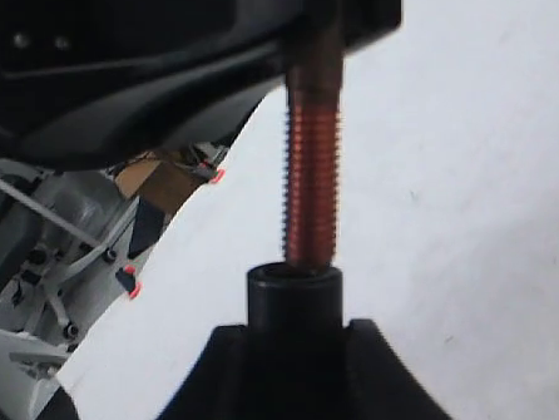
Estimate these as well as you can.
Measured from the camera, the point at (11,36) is 12 centimetres away.
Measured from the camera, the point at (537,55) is 43 centimetres away.
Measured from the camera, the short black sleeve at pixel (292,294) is 11 centimetres away.
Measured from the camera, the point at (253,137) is 68 centimetres away.
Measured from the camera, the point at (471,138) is 43 centimetres away.
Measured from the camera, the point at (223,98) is 12 centimetres away.
